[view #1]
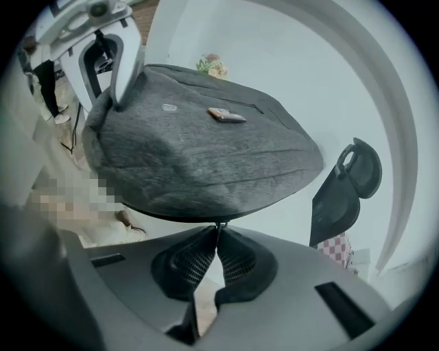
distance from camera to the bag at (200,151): 11.8 centimeters
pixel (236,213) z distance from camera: 9.5 centimeters
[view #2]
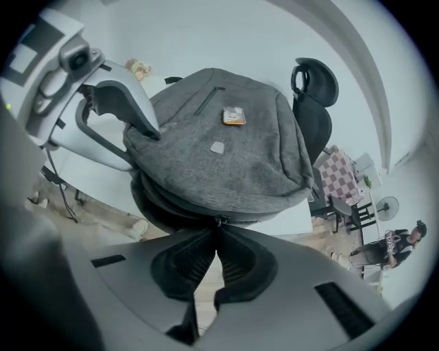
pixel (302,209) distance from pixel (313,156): 26.6 centimeters
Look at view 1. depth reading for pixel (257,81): 46.6 centimeters
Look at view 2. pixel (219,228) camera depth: 9.5 centimeters
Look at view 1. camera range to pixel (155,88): 11.7 centimeters
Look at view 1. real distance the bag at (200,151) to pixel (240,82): 65.6 centimeters
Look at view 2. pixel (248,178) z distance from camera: 12.8 centimeters
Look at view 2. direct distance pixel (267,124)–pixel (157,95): 24.7 centimeters
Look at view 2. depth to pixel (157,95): 18.1 centimeters
